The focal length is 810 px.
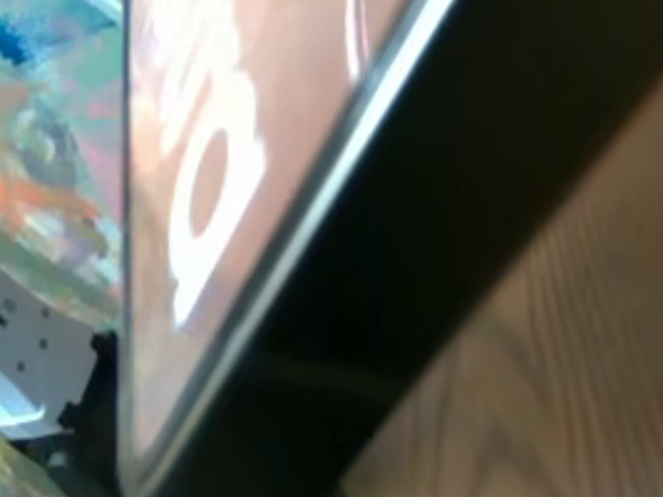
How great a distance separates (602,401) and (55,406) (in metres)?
0.28

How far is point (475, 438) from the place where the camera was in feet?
1.51

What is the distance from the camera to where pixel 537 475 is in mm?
422

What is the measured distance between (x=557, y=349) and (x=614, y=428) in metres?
0.06

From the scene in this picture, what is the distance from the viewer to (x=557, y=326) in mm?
464

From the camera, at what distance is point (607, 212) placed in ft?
1.60

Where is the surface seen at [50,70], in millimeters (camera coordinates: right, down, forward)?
(-351, -222, 957)

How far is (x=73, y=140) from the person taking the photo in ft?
3.38

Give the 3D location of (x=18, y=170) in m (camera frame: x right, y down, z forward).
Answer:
(-0.433, -0.107, 1.064)

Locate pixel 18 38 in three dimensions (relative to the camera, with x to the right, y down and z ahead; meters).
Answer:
(-0.382, -0.256, 0.925)

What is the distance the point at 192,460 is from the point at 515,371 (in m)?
0.41

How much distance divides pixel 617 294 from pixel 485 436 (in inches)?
3.98

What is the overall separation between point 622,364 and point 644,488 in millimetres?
63

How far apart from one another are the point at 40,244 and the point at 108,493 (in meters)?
0.75

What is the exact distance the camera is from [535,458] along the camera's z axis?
1.405 ft

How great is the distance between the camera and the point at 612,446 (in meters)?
0.40

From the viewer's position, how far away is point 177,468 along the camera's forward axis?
2.88 inches

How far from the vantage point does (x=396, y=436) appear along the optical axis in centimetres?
50.1
